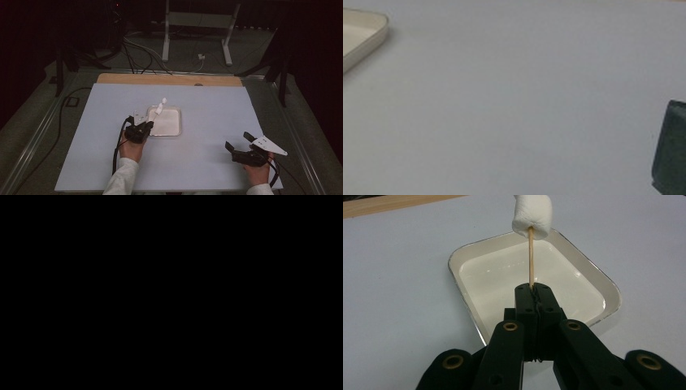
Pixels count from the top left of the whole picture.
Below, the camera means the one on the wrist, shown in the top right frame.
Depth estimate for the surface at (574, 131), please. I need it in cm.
Its depth is about 23.3 cm.
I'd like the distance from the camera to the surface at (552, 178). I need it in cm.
Its depth is about 20.3 cm.
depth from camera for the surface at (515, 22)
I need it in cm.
Roughly 35.9 cm.
